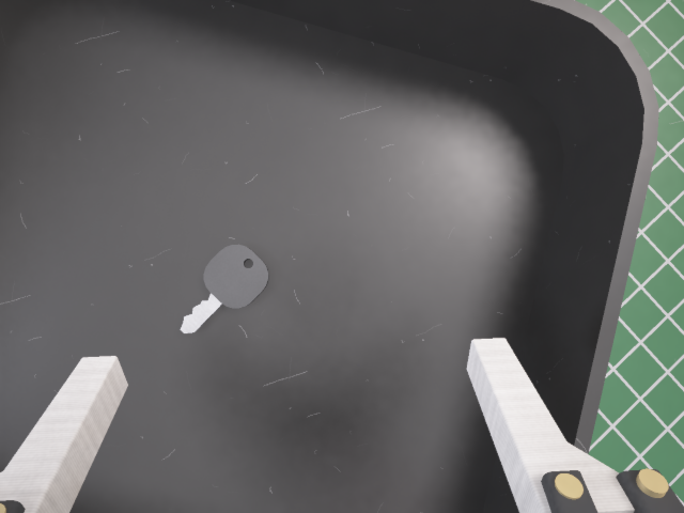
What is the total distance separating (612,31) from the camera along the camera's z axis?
0.149m

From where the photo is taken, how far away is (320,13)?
0.613ft

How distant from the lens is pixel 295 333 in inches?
7.33

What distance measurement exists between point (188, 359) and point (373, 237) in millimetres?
90

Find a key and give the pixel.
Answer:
(229, 284)

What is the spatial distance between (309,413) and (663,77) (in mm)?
214

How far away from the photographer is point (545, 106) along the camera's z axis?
197mm

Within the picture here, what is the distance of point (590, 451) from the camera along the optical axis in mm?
190

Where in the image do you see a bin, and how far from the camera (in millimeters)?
(356,220), 191 millimeters

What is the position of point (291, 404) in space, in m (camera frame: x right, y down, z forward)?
(-0.021, 0.060, 0.184)

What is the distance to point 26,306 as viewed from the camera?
0.600 ft

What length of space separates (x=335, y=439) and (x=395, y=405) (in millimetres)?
28

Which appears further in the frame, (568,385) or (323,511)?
(323,511)

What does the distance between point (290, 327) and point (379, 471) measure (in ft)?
0.224

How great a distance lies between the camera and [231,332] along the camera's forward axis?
7.29 inches

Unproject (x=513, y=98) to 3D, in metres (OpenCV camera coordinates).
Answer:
(0.074, -0.068, 0.197)

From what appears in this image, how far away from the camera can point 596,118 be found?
17.1 centimetres

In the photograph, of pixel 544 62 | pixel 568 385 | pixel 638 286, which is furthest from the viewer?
pixel 638 286

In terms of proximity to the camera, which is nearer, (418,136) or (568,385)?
(568,385)
